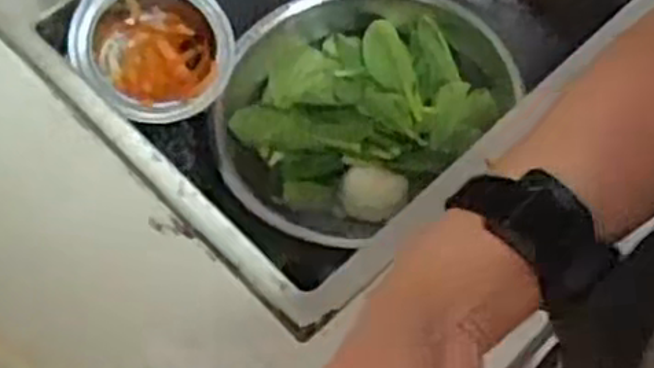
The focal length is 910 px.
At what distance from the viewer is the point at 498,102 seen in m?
0.920

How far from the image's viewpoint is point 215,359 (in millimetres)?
541

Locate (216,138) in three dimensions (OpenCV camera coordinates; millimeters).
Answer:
(-100, -44, 868)

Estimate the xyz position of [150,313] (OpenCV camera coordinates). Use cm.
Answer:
(-11.6, 8.6, 65.3)

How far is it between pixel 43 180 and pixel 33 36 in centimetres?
13.5

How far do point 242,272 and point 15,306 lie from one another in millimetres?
152

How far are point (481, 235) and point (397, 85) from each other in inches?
23.44

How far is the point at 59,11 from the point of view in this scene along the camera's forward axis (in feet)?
2.632

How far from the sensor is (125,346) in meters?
0.636

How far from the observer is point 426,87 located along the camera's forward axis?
3.049 feet

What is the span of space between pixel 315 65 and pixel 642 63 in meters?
0.578

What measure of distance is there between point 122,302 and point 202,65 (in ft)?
0.849

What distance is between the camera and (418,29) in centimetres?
94.5

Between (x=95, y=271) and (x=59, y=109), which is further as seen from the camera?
(x=59, y=109)

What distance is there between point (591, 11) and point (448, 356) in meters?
0.714

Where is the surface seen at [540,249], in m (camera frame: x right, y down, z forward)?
(0.090, 0.028, 0.378)

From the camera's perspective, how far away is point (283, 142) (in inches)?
35.70

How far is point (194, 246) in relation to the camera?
68.2 centimetres

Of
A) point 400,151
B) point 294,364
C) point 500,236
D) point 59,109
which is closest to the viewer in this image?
point 500,236

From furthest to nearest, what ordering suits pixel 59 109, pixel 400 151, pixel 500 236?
pixel 400 151 → pixel 59 109 → pixel 500 236

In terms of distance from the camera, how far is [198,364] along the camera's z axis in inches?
21.21

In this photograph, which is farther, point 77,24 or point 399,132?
point 399,132

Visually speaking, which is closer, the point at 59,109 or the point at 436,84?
the point at 59,109
